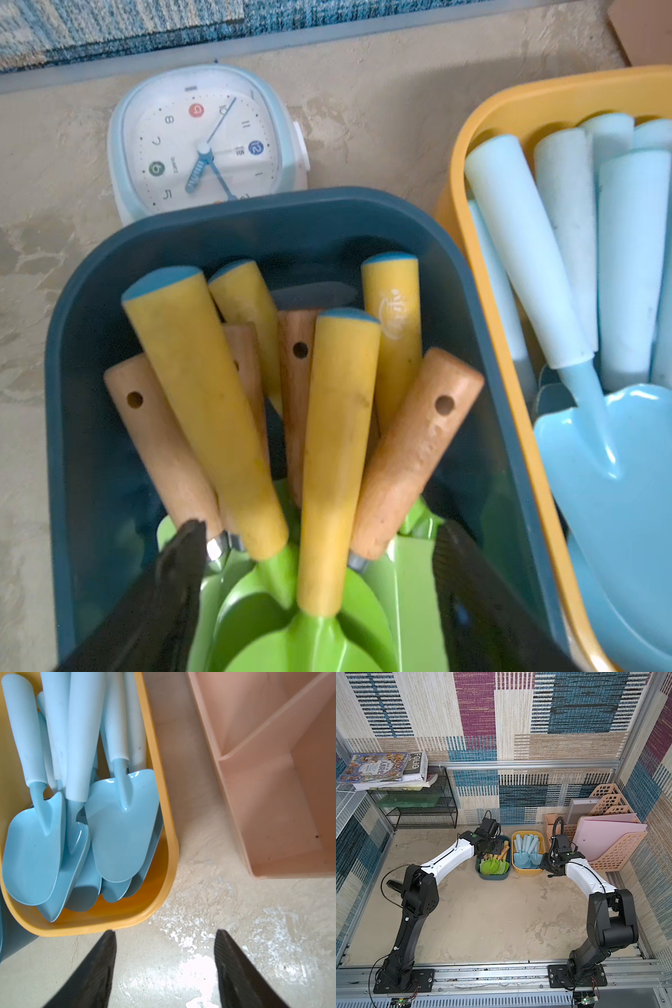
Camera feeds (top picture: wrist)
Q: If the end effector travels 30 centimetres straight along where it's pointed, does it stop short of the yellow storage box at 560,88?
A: No.
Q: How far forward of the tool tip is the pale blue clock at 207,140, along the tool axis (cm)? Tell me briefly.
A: The pale blue clock at 207,140: 14.4 centimetres.
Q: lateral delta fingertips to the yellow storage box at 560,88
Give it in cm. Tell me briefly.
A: About 10.8 centimetres to the right, I think.
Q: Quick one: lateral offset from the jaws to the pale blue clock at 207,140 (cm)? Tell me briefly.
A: 5.9 centimetres to the left, more or less.
